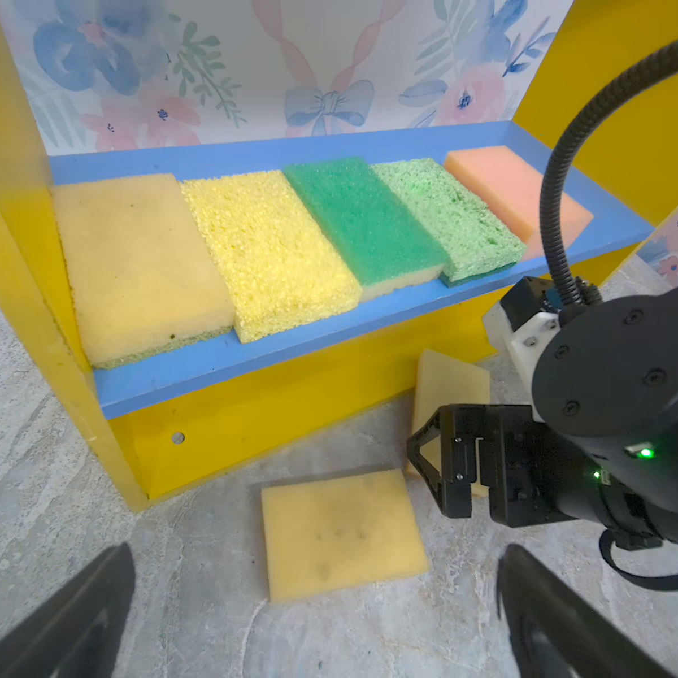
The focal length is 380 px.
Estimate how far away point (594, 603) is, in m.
0.299
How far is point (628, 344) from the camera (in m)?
0.140
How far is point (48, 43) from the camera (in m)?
0.410
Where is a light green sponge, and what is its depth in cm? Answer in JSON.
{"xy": [476, 238], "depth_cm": 26.6}
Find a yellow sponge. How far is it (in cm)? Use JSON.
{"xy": [340, 528], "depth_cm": 27.8}
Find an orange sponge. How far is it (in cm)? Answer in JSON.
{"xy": [490, 170], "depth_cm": 30.6}
